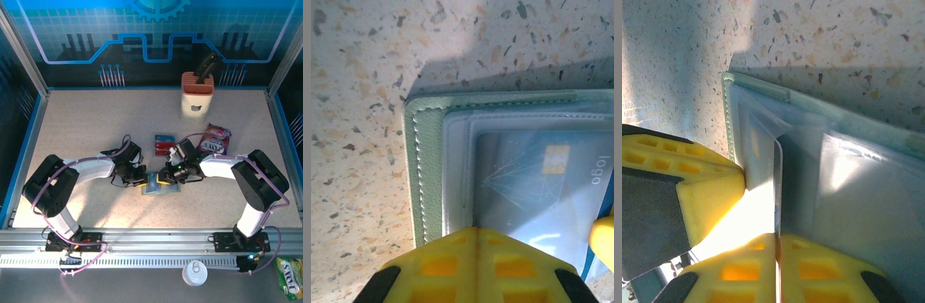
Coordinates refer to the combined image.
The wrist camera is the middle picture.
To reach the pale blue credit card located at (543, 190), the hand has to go right.
